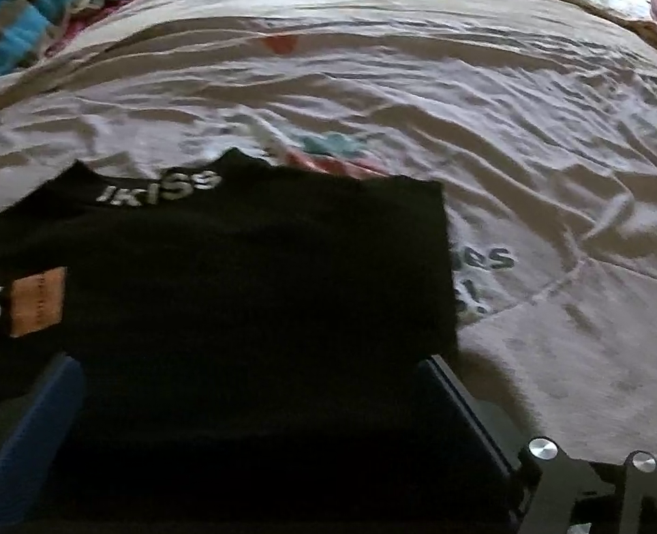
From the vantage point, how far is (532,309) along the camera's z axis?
222 mm

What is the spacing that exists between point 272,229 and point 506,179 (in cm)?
17.4

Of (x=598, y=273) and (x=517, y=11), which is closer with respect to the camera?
(x=598, y=273)

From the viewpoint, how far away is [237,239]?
25.1cm

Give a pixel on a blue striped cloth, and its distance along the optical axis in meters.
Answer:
[34, 8], 0.501 meters

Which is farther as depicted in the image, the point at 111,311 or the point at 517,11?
the point at 517,11

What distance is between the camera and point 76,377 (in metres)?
0.100

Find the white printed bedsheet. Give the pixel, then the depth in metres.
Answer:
[491,124], 0.333 metres

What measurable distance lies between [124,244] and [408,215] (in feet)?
0.598

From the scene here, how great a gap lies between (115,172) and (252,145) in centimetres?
12.0

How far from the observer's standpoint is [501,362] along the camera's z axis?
0.189 meters

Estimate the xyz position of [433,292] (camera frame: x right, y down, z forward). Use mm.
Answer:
(55, 13, 213)

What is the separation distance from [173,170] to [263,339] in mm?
175

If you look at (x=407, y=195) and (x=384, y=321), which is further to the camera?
(x=407, y=195)

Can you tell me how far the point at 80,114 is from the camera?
1.281 feet

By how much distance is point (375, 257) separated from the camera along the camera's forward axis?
0.234 m

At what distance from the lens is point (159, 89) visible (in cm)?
40.7

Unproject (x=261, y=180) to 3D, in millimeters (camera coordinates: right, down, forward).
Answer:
(-47, -61, 289)

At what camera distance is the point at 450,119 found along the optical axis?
0.332 m
